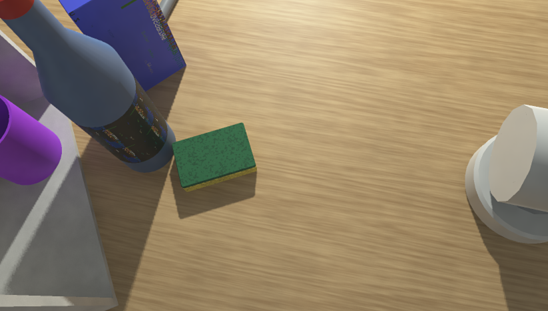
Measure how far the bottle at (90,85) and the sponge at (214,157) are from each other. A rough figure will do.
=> about 194 millimeters
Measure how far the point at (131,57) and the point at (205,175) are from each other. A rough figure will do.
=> about 172 millimeters
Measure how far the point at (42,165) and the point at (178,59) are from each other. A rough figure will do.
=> about 220 millimeters
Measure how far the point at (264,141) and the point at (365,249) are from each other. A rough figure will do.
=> about 187 millimeters
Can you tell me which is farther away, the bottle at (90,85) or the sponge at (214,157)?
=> the sponge
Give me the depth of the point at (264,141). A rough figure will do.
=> about 554 millimeters
